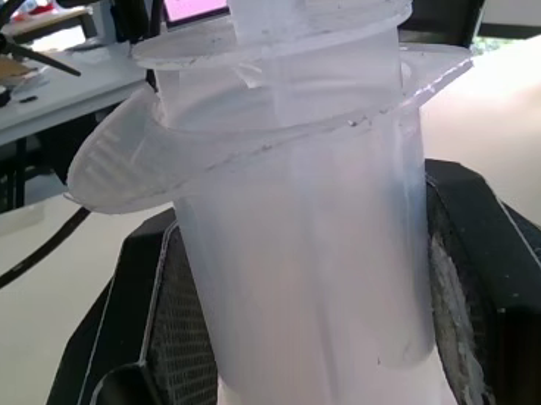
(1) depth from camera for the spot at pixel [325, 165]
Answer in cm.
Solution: 7.0
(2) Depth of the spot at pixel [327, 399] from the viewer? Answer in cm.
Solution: 8.4
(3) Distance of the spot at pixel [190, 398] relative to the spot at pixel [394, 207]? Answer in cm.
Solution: 3.6
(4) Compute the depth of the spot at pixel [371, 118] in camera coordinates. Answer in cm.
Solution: 7.0
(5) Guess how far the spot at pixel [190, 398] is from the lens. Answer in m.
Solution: 0.074
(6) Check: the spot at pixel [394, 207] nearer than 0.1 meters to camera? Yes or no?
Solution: Yes
